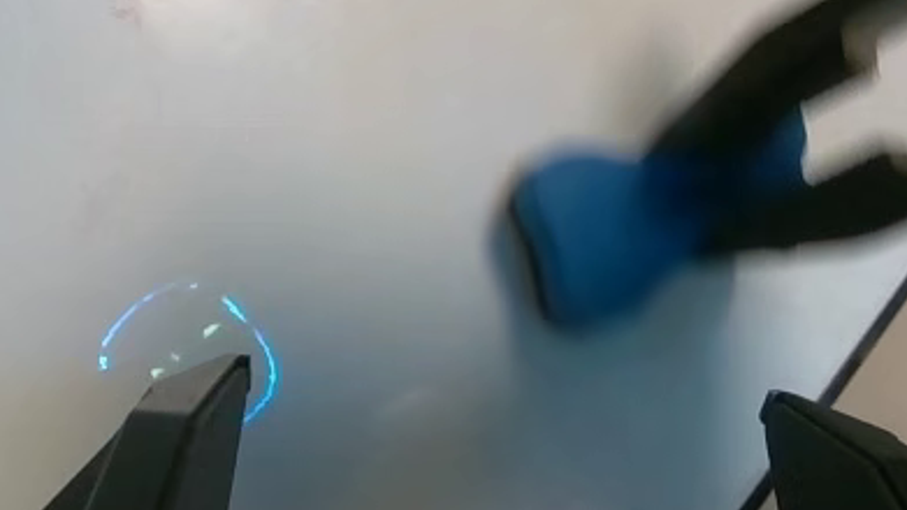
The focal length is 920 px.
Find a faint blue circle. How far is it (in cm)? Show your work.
Position in the image: (182, 341)
Edges: (119, 316), (281, 373)
Size in pixels = sqrt((281 - 119)^2 + (373 - 316)^2) = 172 px
Real size: about 3.1 cm
Depth = focal length * real size / size in pixels = 920 * 3.1 / 172 = 16.6 cm
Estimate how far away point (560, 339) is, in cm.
20.5
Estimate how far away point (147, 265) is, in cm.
16.2
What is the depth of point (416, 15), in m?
0.19
